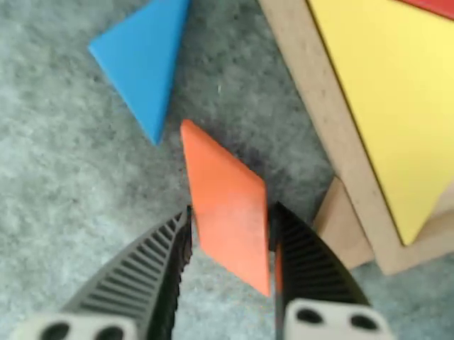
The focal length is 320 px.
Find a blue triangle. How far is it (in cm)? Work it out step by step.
Location: (142, 57)
Opposite edges: (92, 55), (174, 72)
Size in the image = sqrt((174 - 92)^2 + (72 - 55)^2) = 84 px
True size: about 2.2 cm
Distance = focal length * true size / size in the image = 320 * 2.2 / 84 = 8.4 cm
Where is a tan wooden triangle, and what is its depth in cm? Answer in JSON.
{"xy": [344, 225], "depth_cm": 11.1}
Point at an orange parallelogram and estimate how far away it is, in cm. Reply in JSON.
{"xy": [227, 208], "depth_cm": 10.7}
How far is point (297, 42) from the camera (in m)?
0.088
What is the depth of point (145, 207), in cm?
11.6
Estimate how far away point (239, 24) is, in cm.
9.3
